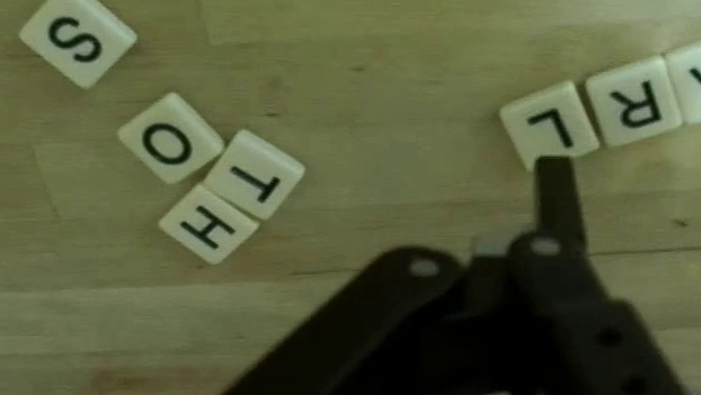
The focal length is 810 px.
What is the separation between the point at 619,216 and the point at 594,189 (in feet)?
0.035

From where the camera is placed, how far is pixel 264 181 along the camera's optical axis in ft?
0.682

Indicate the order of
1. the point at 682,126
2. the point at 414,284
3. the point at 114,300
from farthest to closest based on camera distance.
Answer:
1. the point at 114,300
2. the point at 682,126
3. the point at 414,284

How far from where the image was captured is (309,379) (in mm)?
100

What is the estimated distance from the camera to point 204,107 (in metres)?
0.203

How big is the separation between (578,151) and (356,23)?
0.061m

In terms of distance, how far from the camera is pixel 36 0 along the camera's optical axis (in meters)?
0.194

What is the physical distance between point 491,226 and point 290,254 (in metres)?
0.055

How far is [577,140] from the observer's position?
190mm

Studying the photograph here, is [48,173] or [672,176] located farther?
[48,173]

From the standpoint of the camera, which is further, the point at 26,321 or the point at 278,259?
the point at 26,321

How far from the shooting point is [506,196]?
0.204 m

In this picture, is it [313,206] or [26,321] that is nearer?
[313,206]

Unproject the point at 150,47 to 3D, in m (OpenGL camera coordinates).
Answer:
(-0.045, 0.035, -0.196)

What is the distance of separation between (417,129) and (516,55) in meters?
0.031

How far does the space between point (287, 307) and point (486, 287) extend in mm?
119

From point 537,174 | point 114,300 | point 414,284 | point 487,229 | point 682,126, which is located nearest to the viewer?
point 414,284

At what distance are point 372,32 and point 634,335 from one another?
10.9cm

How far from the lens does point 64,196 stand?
22.6cm

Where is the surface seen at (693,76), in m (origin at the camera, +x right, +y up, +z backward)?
(0.077, 0.027, -0.173)

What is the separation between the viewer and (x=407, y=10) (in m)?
0.180

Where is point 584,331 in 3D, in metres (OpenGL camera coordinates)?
(0.028, -0.016, -0.096)

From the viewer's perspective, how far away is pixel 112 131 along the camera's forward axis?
0.696 ft
